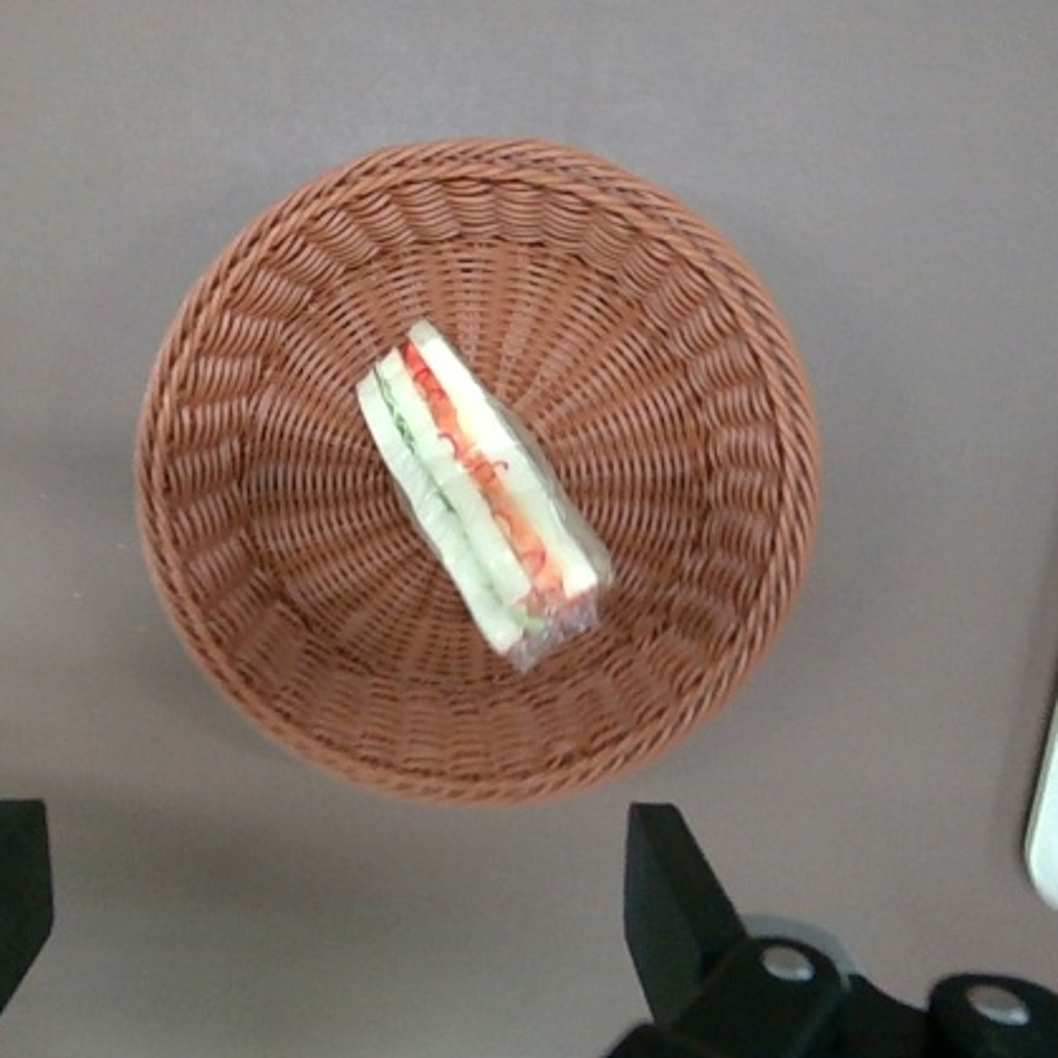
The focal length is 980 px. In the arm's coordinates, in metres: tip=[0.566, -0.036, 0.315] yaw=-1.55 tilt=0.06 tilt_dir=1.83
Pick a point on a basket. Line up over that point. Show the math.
Basket: pixel (289, 614)
Where the gripper would land: (420, 532)
Error right in the picture ≈ -0.069 m
Error up in the picture ≈ -0.060 m
Picture right, in the arm's axes = (cos(yaw), sin(yaw)) = (cos(-1.55), sin(-1.55)) = (0.021, -1.000)
Picture up, in the arm's axes = (-sin(yaw), cos(yaw)) = (1.000, 0.021)
Move = error right * picture right + error up * picture up = -0.069 * (0.021, -1.000) + (-0.060) * (1.000, 0.021) = (-0.061, 0.068) m
Target = tip + move = (0.566, -0.036) + (-0.061, 0.068) = (0.505, 0.032) m
Length of the move = sqrt((-0.061)^2 + 0.068^2) = 0.091 m
Lined up to begin with (within 0.02 m)? 0.091 >= 0.02, so no
